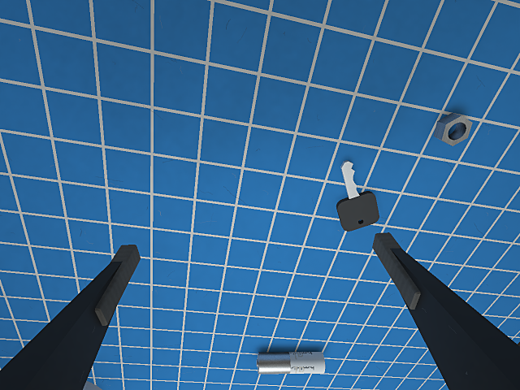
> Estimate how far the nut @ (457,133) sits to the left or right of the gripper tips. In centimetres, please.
13 right
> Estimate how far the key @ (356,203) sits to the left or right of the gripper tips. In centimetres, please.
7 right
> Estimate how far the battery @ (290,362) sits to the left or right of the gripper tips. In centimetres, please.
3 right
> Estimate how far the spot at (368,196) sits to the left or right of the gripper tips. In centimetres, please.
8 right
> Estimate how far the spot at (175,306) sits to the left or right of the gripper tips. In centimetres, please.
7 left
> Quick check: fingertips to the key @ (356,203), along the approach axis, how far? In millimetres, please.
60
